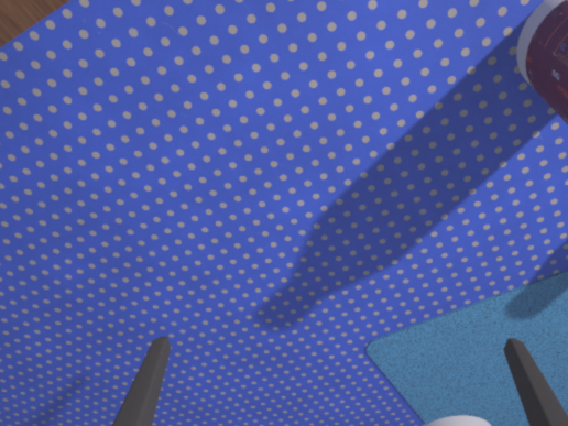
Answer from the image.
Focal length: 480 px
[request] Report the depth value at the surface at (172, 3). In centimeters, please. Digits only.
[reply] 27.4
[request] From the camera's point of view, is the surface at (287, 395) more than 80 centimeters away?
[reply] No
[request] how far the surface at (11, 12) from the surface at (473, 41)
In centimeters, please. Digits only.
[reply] 120.9
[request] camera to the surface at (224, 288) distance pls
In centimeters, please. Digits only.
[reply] 41.5
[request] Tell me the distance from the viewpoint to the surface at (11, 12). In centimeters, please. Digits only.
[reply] 115.8
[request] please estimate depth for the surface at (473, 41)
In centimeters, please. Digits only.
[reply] 27.9
